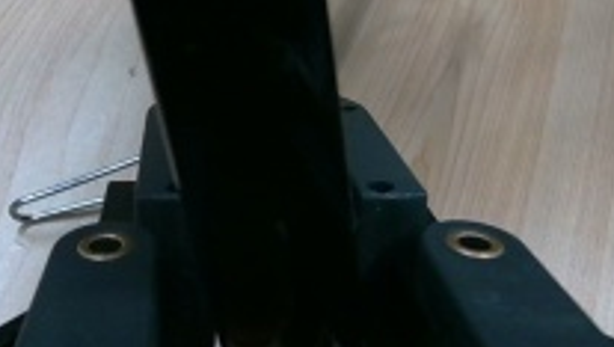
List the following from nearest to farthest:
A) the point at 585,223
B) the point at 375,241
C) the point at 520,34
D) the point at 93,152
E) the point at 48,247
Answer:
the point at 375,241 < the point at 48,247 < the point at 93,152 < the point at 585,223 < the point at 520,34

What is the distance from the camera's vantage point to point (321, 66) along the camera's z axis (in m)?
0.064

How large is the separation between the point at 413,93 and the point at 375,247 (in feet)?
0.595

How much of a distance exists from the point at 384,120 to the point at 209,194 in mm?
190

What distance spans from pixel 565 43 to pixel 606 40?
0.064 ft

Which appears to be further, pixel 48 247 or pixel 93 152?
pixel 93 152

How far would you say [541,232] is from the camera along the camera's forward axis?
0.237 m

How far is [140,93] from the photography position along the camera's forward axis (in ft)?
0.785

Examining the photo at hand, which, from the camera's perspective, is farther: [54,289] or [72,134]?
[72,134]

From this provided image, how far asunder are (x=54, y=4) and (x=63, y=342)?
0.229 metres

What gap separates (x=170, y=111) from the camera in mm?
63

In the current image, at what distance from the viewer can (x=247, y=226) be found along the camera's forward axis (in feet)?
0.227

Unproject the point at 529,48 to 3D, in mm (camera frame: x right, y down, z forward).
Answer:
(91, -52, 285)

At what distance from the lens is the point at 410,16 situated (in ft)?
0.932

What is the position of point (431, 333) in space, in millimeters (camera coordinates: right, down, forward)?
(14, 19, 79)

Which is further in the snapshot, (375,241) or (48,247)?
(48,247)

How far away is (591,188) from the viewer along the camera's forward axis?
0.251 m

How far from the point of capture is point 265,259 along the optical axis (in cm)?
7.1

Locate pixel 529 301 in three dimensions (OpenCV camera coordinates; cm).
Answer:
(2.3, 1.3, 7.2)

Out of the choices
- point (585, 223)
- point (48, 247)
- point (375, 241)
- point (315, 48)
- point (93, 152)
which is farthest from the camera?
point (585, 223)

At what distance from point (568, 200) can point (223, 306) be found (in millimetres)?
199

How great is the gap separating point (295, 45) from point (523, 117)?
21.9cm

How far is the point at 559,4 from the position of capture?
30.3 centimetres
